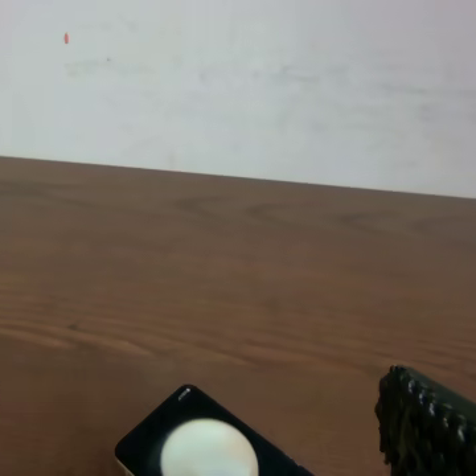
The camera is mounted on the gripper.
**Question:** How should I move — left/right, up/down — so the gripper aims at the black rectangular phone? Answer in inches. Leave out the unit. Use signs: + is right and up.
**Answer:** +0.1, -5.8

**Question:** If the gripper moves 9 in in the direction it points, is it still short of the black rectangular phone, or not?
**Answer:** no

